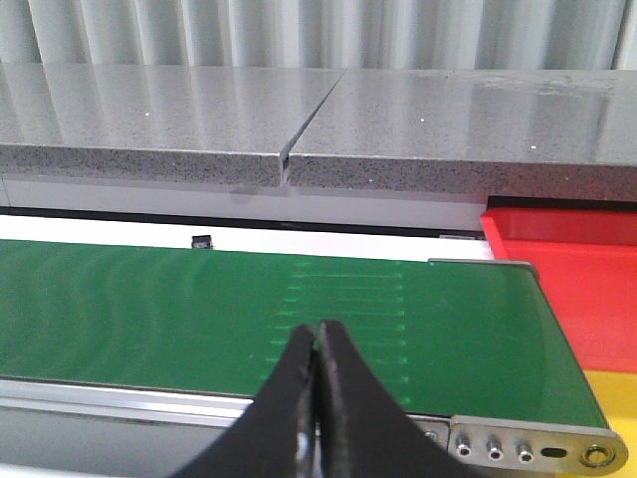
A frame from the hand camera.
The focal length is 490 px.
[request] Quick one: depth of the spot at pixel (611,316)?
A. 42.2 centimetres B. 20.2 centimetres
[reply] A. 42.2 centimetres
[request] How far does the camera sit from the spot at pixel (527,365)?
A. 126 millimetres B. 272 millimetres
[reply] B. 272 millimetres
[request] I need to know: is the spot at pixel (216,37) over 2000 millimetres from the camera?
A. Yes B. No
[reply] B. No
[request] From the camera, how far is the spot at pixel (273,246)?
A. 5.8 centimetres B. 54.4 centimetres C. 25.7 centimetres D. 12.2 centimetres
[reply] B. 54.4 centimetres
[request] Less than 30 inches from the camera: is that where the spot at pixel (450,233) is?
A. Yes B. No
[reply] A. Yes
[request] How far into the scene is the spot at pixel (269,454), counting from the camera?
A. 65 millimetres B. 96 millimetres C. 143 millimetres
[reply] A. 65 millimetres
